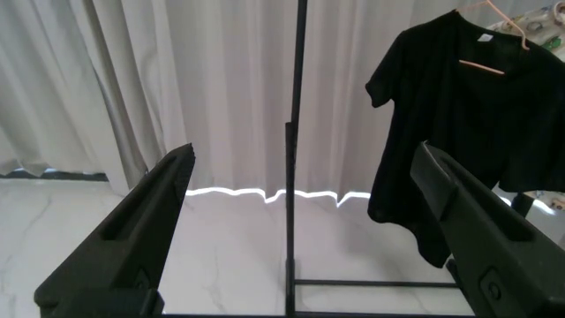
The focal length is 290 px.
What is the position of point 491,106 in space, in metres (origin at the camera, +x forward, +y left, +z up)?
(0.650, -0.482, 0.125)

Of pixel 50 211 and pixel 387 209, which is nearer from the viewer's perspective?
pixel 387 209

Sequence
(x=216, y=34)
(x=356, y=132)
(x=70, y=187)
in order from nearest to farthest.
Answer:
(x=216, y=34)
(x=356, y=132)
(x=70, y=187)

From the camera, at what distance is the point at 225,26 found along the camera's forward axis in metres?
1.29

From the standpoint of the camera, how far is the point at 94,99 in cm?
141.3

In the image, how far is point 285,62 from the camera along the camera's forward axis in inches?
53.60

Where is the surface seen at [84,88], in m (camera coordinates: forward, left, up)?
(1.387, 0.970, 0.355)

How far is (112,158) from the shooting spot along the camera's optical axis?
1559 millimetres

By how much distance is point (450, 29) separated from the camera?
667 mm

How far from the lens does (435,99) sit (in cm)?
73.9

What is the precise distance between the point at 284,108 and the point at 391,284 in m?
0.95

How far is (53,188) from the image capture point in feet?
5.77

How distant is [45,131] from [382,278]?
6.415 feet

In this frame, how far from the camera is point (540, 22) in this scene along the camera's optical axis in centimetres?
63.8

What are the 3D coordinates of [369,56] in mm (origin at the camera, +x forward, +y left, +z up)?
(1328, -411, 485)

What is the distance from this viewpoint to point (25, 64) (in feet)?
4.75

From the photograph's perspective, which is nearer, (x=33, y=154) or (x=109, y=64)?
(x=109, y=64)

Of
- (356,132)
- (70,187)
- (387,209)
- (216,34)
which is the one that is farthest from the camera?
(70,187)

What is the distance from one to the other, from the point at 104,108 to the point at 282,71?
3.034 feet

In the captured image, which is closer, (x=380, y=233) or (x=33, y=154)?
(x=380, y=233)

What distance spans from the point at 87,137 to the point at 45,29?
551mm

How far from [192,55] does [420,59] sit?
1.03m

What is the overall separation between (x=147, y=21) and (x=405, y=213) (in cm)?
133.5
